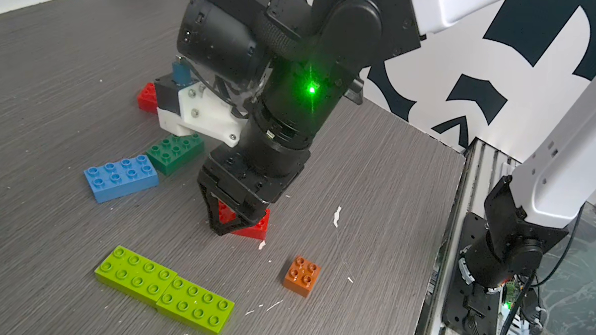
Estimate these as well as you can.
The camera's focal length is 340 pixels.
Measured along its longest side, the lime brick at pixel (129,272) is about 6 cm.
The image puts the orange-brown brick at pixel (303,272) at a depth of 39 cm.
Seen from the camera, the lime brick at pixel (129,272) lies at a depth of 32 cm.
